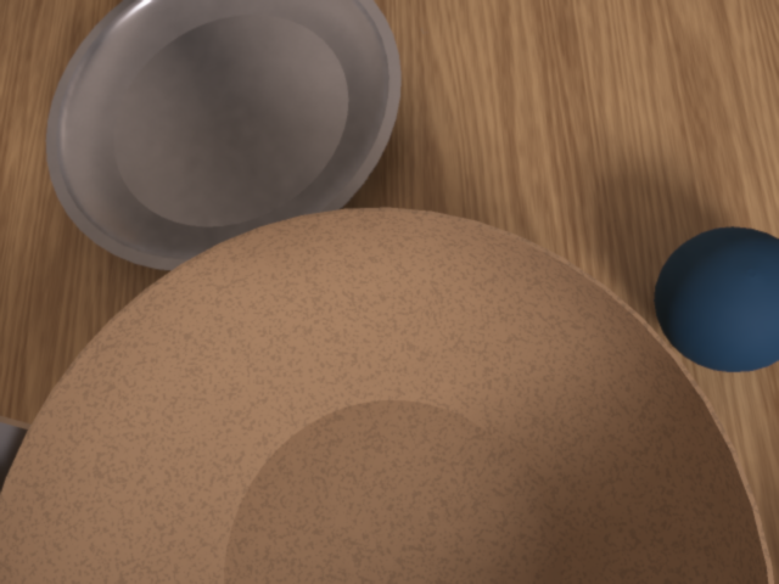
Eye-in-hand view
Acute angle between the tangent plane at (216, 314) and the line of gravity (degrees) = 23
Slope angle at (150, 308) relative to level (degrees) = 87
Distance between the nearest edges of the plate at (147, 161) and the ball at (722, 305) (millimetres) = 102
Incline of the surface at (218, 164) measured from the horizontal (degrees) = 0
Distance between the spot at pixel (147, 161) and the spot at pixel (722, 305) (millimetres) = 215
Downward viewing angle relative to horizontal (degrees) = 68
